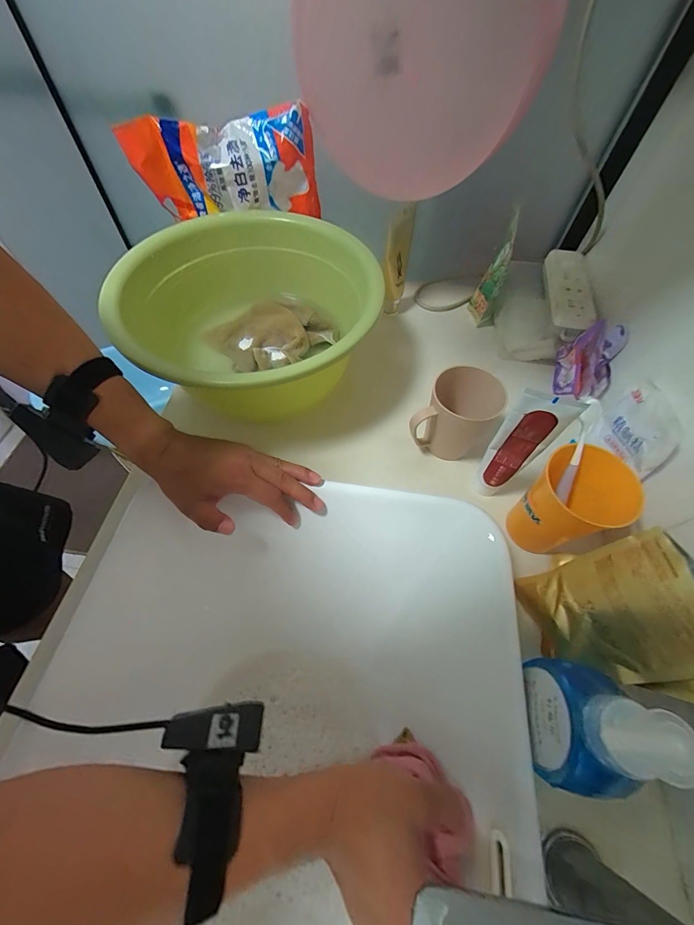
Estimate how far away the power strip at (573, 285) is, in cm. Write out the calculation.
Endpoints: (559, 249), (577, 332)
Real size ≈ 12.7 cm
Size in pixels = √((577 - 559)² + (332 - 249)²) = 85 px
Focal length ≈ 350 px
Depth = focal length · real size / size in pixels = 350 · 12.7 / 85 = 52.3 cm
